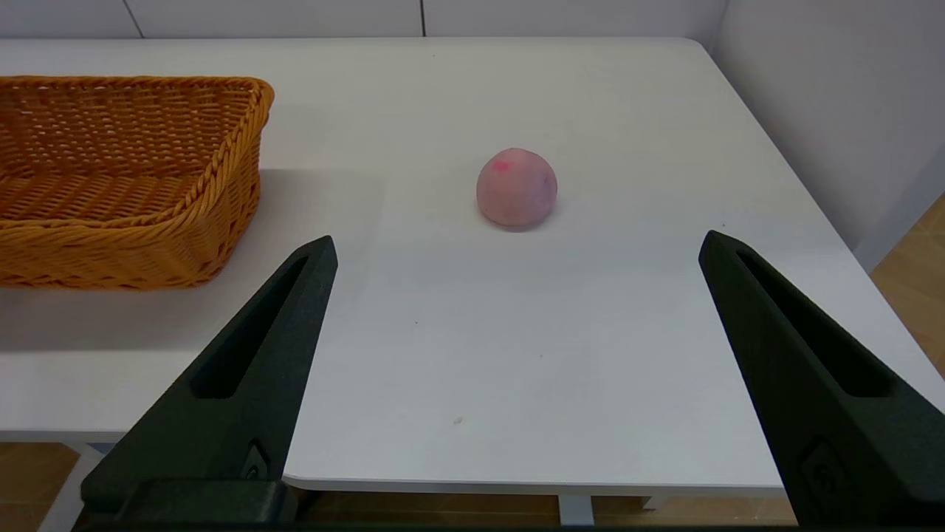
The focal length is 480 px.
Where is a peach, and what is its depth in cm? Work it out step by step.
Position in the image: (517, 185)
Endpoints: (477, 180), (555, 196)
Apparent size = √((555 - 477)² + (196 - 180)²) = 80 px
Physical size ≈ 6.0 cm
Distance = focal length × physical size / apparent size = 480 × 6.0 / 80 = 36.0 cm
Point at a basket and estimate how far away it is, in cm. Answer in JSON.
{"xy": [129, 150], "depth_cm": 40.2}
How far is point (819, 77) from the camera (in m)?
0.434
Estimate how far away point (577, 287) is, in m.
0.320
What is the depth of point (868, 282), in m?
0.319
